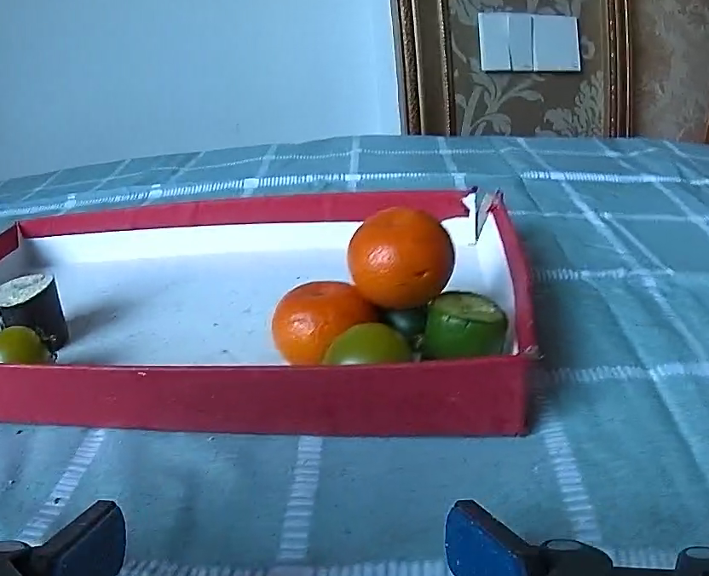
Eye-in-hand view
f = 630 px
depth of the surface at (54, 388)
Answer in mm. 235 millimeters
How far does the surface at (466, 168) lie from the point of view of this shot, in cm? 58.6 centimeters
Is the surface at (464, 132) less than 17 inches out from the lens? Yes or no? no
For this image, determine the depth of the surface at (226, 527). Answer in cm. 19.5 centimeters
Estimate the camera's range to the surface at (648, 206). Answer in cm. 47.7 centimeters
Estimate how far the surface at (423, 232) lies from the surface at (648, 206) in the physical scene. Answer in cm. 30.8 centimeters
